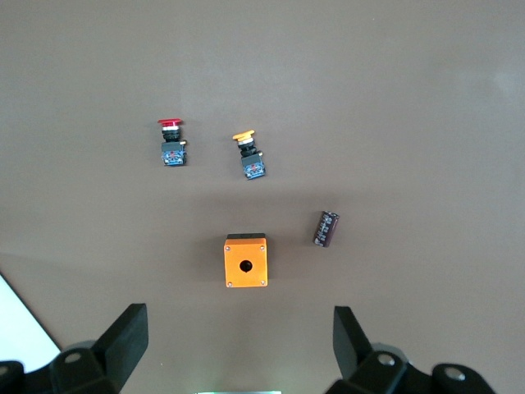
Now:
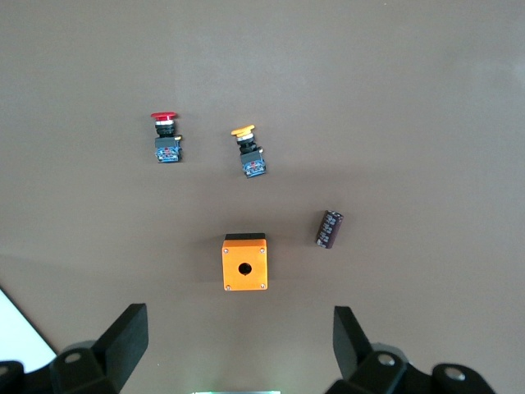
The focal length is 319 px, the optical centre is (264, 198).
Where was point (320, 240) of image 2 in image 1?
[317, 239]
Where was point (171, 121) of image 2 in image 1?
[177, 127]
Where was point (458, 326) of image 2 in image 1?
[455, 325]
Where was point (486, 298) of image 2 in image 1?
[481, 296]
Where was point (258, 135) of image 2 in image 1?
[258, 140]
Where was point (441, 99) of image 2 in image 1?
[429, 105]
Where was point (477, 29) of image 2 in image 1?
[458, 41]
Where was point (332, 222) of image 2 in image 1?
[329, 221]
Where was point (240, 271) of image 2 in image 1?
[241, 268]
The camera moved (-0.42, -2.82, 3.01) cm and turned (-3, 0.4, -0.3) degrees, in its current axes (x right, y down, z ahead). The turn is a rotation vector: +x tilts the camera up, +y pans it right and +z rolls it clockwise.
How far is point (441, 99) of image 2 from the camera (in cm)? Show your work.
In image 1: (429, 105)
Lens distortion: small
Corrected for the turn = (429, 105) rotated by (3, -0.4, 0.3) degrees = (429, 88)
Disparity in x = 429 − 441 = -12 px
Pixels from centre = 429 − 264 = 165 px
Depth = (focal length × move right − pixels from centre × move ahead) ÷ disparity = (319 × (-0.42) − 165 × 3.01) ÷ (-12) = (-133.98 − 496.65) ÷ (-12) = -630.63 ÷ (-12) = 52.6 cm
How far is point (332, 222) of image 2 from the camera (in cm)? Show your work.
In image 1: (329, 221)
Lens distortion: small
Corrected for the turn = (329, 221) rotated by (3, -0.4, 0.3) degrees = (326, 205)
Disparity in y = 205 − 222 = -17 px
Pixels from centre = 205 − 198 = 7 px
Depth = (focal length × move down − pixels from centre × move ahead) ÷ disparity = (319 × (-2.82) − 7 × 3.01) ÷ (-17) = (-899.58 − 21.07) ÷ (-17) = -920.65 ÷ (-17) = 54.2 cm
